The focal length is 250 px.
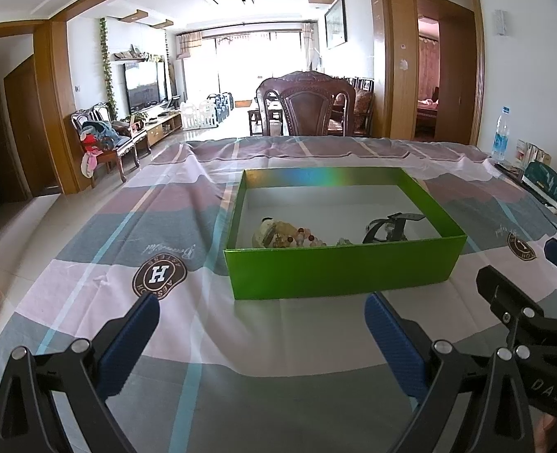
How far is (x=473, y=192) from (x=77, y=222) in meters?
2.730

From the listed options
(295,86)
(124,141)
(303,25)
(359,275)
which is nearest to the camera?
(359,275)

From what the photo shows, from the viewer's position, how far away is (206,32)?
4377 mm

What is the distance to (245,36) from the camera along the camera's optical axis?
14.786ft

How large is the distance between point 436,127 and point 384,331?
380.5cm

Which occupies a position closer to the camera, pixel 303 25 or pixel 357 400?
pixel 357 400

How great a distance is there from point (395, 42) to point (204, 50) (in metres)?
4.654

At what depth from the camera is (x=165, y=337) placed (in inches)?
8.91

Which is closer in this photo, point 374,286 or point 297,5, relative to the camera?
point 374,286

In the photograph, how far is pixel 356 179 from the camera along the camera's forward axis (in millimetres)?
412

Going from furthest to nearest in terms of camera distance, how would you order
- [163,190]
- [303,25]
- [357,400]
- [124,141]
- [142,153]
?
1. [303,25]
2. [142,153]
3. [124,141]
4. [163,190]
5. [357,400]

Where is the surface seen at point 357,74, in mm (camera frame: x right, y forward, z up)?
(1085, 2824, 2002)

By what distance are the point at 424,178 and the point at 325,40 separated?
5.077 m

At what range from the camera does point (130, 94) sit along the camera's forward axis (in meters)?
3.277

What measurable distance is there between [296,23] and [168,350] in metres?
6.310

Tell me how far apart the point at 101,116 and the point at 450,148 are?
12.458ft

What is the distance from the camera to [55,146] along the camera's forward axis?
2.079m

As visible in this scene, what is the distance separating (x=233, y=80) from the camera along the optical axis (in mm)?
5047

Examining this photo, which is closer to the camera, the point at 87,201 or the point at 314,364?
the point at 314,364

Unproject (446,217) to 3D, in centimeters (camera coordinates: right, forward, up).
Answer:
(22.0, 27.8, 1.0)

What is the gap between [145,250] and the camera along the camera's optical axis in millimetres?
344

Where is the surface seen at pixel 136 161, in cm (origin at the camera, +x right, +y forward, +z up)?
(-187.7, 291.5, 86.3)

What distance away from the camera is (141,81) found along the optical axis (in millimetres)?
3517
